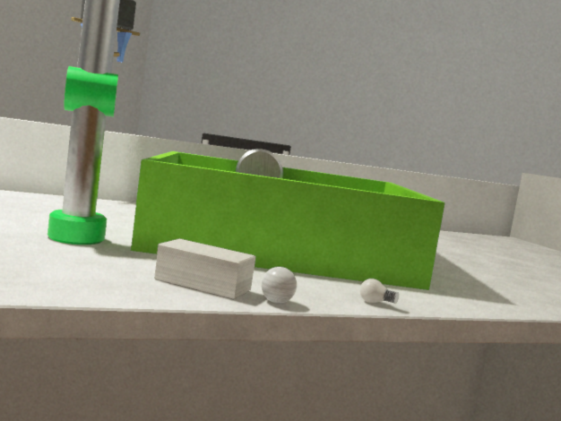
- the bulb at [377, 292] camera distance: 66.1 centimetres
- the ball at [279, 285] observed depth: 60.0 centimetres
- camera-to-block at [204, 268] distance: 61.6 centimetres
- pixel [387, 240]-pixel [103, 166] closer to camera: Pixel [387, 240]
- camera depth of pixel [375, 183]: 105.0 centimetres
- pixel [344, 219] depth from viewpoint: 76.4 centimetres
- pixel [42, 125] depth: 110.6 centimetres
